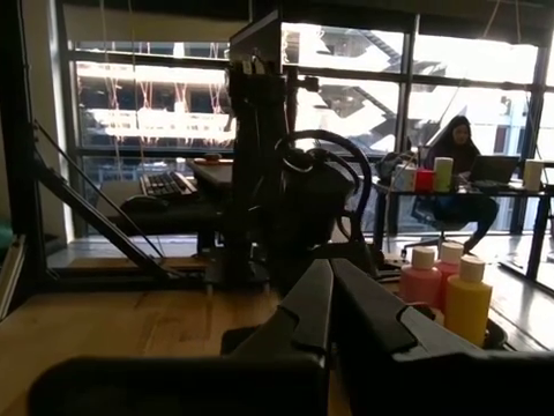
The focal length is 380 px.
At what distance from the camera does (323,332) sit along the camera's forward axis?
6.4cm

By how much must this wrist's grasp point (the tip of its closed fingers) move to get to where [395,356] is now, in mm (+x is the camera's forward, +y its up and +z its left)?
(-52, -4, -1)

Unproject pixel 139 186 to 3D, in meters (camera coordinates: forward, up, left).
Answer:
(1.291, 0.072, 0.463)

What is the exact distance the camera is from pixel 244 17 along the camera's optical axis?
3300 mm

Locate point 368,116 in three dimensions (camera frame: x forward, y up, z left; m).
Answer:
(3.586, 0.894, -0.898)

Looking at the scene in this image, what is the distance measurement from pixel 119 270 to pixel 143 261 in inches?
3.43

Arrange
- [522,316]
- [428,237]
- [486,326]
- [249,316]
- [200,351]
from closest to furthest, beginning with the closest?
[486,326] → [200,351] → [249,316] → [522,316] → [428,237]

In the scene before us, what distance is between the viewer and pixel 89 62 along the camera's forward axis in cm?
336.9

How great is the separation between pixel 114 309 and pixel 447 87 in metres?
3.79

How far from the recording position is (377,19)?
340.8 centimetres

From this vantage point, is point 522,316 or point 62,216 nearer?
point 522,316

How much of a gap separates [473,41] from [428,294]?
12.907ft

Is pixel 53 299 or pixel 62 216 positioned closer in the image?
pixel 53 299

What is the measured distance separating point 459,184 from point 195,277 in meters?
2.25

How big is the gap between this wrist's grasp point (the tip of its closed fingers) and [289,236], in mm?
233

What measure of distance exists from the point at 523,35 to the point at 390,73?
1426mm

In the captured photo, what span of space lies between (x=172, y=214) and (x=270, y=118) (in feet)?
2.07

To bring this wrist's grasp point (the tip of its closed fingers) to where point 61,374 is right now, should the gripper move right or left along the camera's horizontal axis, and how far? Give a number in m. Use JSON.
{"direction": "left", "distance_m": 0.037}

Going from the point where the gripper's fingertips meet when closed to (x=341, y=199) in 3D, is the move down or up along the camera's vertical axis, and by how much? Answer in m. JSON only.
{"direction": "up", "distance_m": 0.026}

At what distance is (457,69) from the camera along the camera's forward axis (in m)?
3.56

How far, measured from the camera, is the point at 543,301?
101.82 inches

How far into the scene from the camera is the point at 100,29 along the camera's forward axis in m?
3.30

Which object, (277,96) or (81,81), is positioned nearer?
(277,96)

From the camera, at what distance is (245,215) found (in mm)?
671

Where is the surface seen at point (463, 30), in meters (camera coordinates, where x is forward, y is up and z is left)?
(3.474, 1.714, -1.803)

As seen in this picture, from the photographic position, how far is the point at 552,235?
3.78 meters

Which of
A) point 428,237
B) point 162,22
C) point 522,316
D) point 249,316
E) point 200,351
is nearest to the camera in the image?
point 200,351
